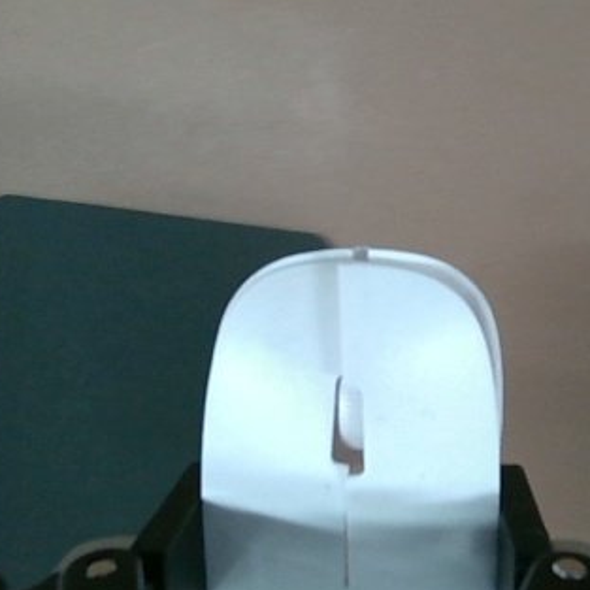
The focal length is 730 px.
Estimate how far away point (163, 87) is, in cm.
29.9
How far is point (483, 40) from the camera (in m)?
0.27
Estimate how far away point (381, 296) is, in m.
0.14
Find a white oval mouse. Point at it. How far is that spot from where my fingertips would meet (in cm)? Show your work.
Where the fingertips would meet: pixel (354, 523), depth ≈ 16.4 cm
White oval mouse: pixel (353, 398), depth ≈ 14.1 cm
Ahead = object depth - fingertip depth = 14.1 - 16.4 = -2.3 cm
Right of the fingertips ≈ 0.1 cm
Down from the fingertips ≈ -3.3 cm
Distance = sqrt(ahead^2 + right^2 + down^2) = sqrt((-2.3)^2 + 0.1^2 + (-3.3)^2) = 4.0 cm
